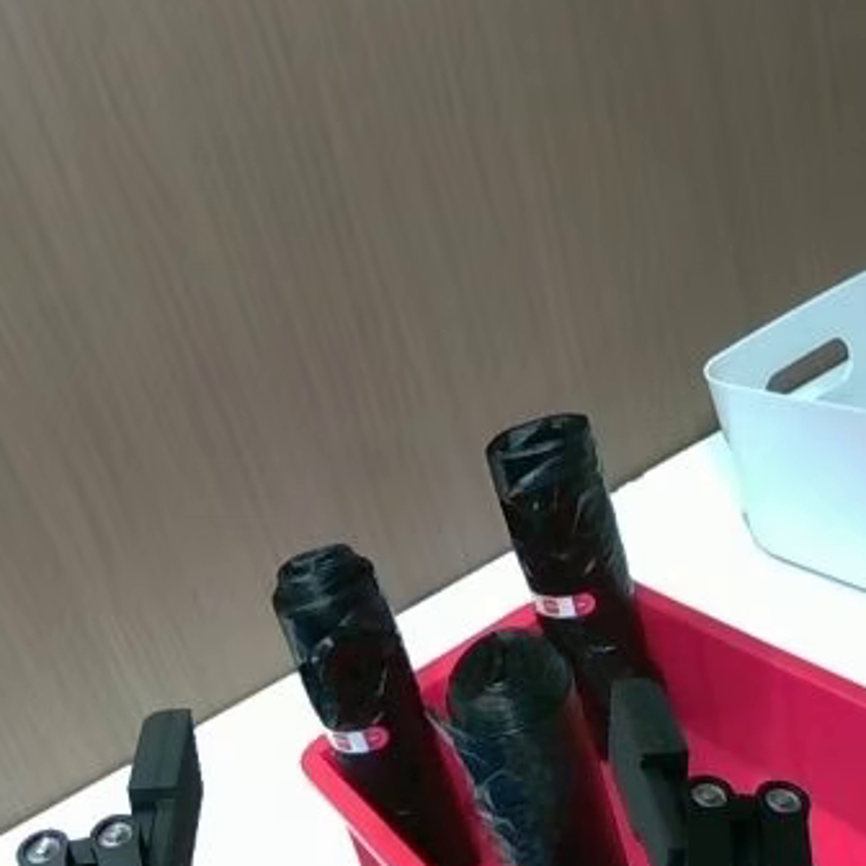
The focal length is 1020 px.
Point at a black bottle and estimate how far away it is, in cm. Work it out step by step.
Position in the image: (333, 609)
Opposite edges: (327, 738), (421, 702)
Apparent size = √((421 - 327)² + (738 - 702)²) = 101 px
Actual size ≈ 4.0 cm
Depth = focal length × actual size / apparent size = 1020 × 4.0 / 101 = 40.4 cm
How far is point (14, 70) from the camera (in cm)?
50.3
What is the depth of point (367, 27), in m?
0.575
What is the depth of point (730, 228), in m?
0.719
